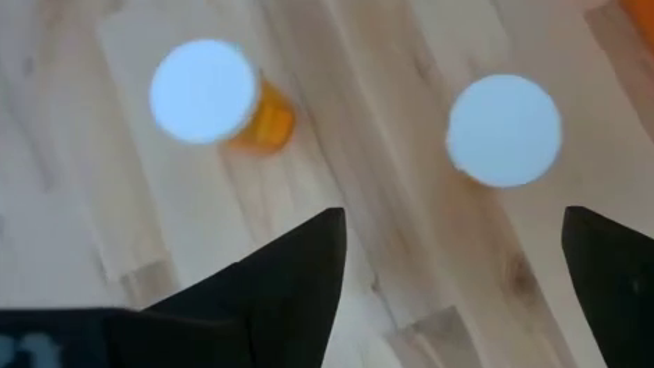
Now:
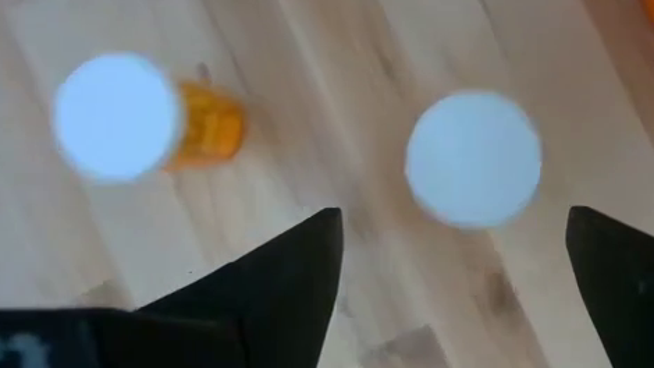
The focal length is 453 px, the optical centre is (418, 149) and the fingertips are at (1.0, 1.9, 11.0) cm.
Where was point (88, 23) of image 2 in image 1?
[164, 33]
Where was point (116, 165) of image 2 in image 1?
[200, 130]
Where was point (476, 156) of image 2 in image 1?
[507, 125]
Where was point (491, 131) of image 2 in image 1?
[520, 105]
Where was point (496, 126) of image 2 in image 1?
[523, 101]
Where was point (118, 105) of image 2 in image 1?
[207, 81]
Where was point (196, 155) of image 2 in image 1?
[252, 142]
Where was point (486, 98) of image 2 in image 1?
[515, 79]
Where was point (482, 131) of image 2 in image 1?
[512, 105]
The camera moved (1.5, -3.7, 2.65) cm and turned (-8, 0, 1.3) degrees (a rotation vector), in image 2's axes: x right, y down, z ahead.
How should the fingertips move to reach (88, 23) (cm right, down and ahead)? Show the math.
In image 1: (164, 33)
Lens distortion: small
Corrected for the turn = (164, 33) rotated by (8, 0, -1.3) degrees = (149, -31)
Parallax in x = 149 - 88 = 61 px
Pixels from centre = 149 - 418 = -269 px
Depth = (focal length * move right - pixels from centre * move ahead) / parallax = (453 * 1.5 - (-269) * 2.65) / 61 = (679.5 - (-712.85)) / 61 = 1392.35 / 61 = 22.8 cm
Right of the camera: about -16.9 cm
Down from the camera: about -6.4 cm
Offset = (right, down, depth) - fingertips = (-16.9, -6.4, 22.8) - (1.0, 1.9, 11.0) = (-17.9, -8.3, 11.8) cm
Between the fingers? no
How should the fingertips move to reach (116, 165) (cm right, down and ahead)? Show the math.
In image 1: (200, 130)
Lens distortion: small
Corrected for the turn = (200, 130) rotated by (8, 0, -1.3) degrees = (196, 71)
Parallax in y = 71 - 165 = -94 px
Pixels from centre = 71 - 149 = -78 px
Depth = (focal length * move down - pixels from centre * move ahead) / parallax = (453 * (-3.7) - (-78) * 2.65) / (-94) = (-1676.1 - (-206.7)) / (-94) = -1469.4 / (-94) = 15.6 cm
Right of the camera = (x - centre x) * depth / focal length = (116 - 418) * 15.6 / 453 = -10.4 cm
Down from the camera = (y - centre y) * depth / focal length = (165 - 149) * 15.6 / 453 = 0.6 cm
Offset = (right, down, depth) - fingertips = (-10.4, 0.6, 15.6) - (1.0, 1.9, 11.0) = (-11.4, -1.3, 4.6) cm
Between the fingers? no
